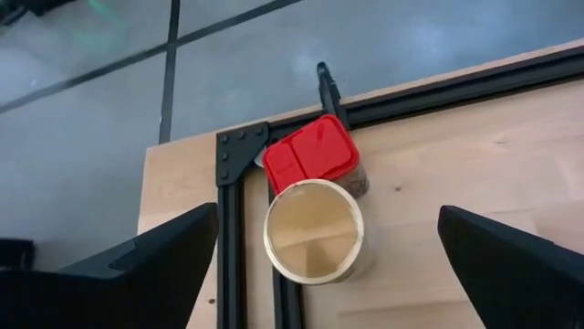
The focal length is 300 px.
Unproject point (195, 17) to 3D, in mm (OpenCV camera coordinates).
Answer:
(-577, -872, 1709)

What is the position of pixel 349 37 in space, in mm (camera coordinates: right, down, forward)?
(242, -582, 1311)

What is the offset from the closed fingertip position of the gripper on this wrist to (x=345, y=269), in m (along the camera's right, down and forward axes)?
(0.016, 0.033, 0.042)

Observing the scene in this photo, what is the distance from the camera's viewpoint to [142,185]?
1.186ft

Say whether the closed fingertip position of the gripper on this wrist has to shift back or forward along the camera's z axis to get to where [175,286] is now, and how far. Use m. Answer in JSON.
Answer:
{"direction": "back", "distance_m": 0.032}

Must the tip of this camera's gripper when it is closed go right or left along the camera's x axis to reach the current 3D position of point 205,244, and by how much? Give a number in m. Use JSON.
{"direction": "left", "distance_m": 0.039}

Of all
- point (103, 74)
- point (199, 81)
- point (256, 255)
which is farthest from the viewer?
point (103, 74)

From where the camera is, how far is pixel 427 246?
24.1 cm

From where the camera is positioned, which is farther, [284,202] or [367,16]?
[367,16]

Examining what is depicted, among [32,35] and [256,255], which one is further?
[32,35]

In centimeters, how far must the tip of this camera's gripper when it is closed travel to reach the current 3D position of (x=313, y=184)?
6.3

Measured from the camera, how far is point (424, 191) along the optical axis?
255 millimetres

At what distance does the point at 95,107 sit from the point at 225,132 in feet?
6.017

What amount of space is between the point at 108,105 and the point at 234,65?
833 mm

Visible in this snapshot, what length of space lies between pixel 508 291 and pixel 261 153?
0.797ft

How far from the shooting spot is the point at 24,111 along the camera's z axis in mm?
1969

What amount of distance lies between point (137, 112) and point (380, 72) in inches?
50.09

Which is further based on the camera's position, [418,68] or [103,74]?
[103,74]

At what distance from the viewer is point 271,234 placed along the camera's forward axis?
17.4 cm

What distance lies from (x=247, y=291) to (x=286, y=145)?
149 millimetres

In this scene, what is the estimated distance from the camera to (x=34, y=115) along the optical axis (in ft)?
6.291

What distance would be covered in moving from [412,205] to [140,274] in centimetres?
23.4

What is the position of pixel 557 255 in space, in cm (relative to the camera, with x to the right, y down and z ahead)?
(6.0, 2.0, 6.7)

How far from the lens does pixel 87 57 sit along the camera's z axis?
194.6 cm

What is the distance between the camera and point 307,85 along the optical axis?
51.17 inches

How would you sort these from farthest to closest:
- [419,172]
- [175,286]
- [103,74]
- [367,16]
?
1. [103,74]
2. [367,16]
3. [419,172]
4. [175,286]

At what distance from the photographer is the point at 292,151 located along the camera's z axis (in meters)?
0.217
